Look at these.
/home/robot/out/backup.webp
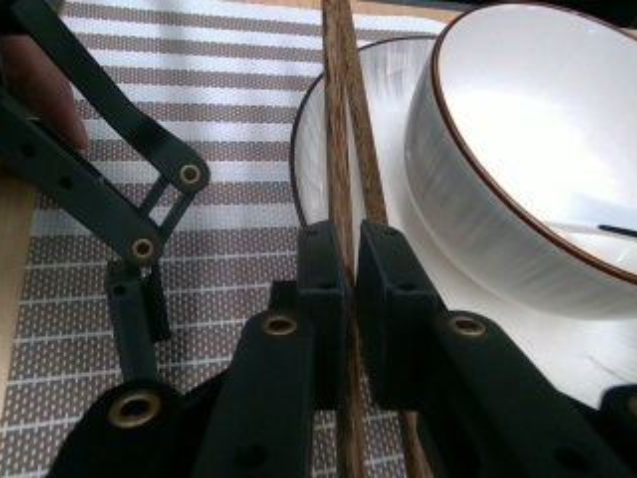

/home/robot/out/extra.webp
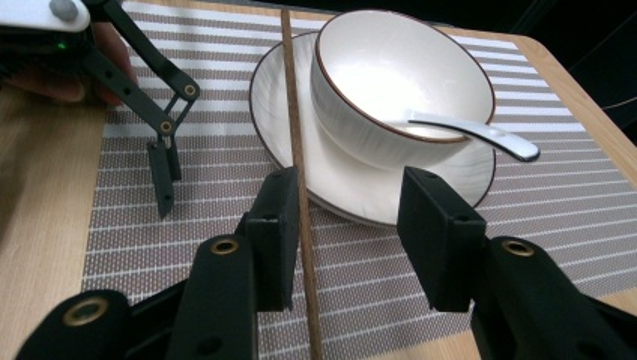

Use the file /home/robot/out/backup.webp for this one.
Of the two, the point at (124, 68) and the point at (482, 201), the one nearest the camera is the point at (482, 201).
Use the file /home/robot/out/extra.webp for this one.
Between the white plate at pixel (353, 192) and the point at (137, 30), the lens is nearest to the point at (137, 30).
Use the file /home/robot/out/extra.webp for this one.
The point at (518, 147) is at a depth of 15.1 cm.
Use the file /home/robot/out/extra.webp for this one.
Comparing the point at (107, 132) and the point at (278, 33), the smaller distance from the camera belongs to the point at (107, 132).
